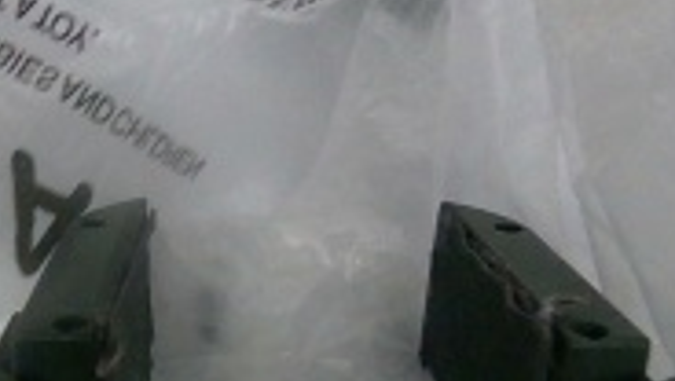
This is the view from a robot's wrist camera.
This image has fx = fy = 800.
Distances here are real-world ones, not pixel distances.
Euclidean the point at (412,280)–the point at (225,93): 44 millimetres.
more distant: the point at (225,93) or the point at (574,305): The point at (225,93).
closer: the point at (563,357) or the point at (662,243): The point at (563,357).
